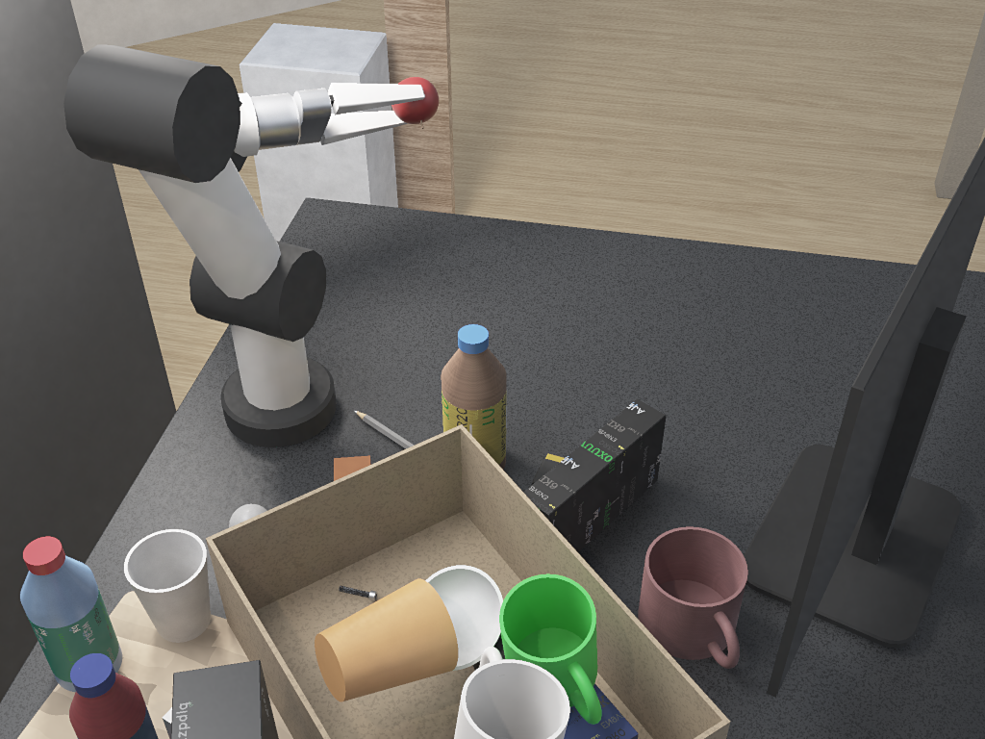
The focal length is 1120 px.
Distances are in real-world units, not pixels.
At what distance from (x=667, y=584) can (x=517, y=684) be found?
284 millimetres

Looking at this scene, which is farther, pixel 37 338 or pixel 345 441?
pixel 37 338

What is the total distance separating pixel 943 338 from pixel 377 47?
172.9 cm

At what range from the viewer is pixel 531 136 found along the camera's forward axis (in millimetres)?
3257

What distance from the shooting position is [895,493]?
1025 millimetres

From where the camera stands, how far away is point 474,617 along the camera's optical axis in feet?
3.18

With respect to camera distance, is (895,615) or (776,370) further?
(776,370)

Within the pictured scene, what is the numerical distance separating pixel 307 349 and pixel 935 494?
0.72 metres

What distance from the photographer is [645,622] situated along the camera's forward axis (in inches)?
40.48

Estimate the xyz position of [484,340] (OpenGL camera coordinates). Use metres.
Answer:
(-0.008, 0.028, -1.088)

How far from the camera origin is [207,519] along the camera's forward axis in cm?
114.9

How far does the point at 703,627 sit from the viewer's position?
988mm

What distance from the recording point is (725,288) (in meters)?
1.44

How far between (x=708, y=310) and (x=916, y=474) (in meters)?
0.34

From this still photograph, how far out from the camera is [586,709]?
0.87m

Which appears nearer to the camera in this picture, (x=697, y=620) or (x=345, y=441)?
(x=697, y=620)

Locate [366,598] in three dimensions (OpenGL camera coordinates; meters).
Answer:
(-0.120, -0.218, -1.065)
